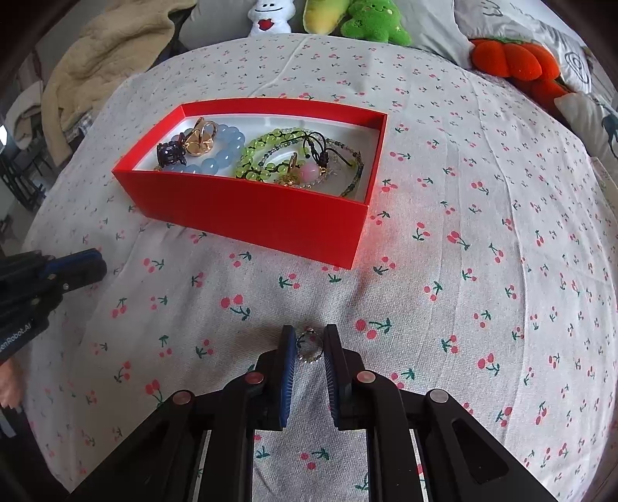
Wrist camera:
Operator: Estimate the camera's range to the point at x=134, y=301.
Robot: Roughly 5.2 inches from the viewpoint.
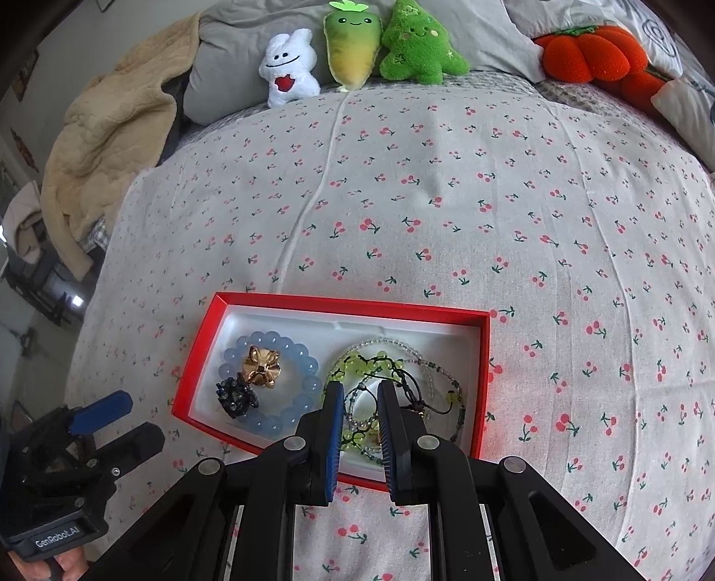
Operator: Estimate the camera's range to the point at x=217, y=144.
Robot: Roughly 15.0 inches from the viewpoint.
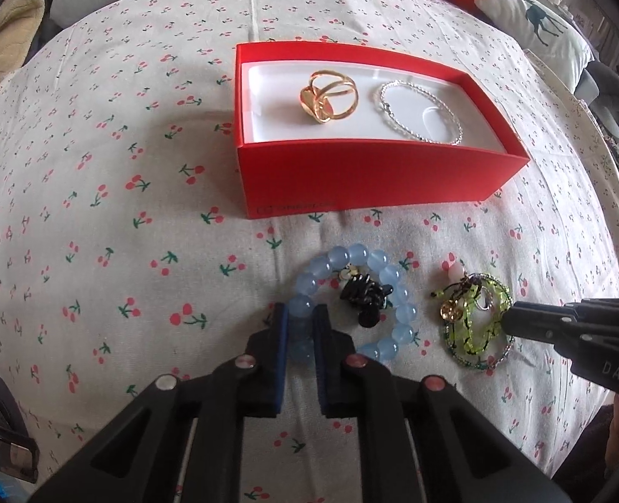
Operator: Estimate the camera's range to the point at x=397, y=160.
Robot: Roughly 4.2 inches from the viewpoint.
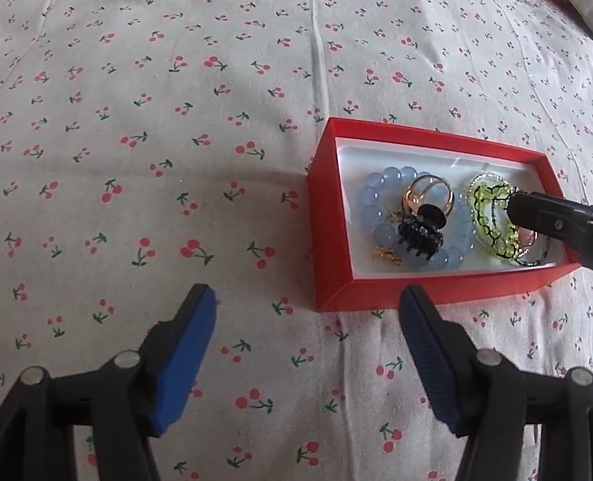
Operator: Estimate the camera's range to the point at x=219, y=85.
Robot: Roughly 9.1 inches from the viewpoint.
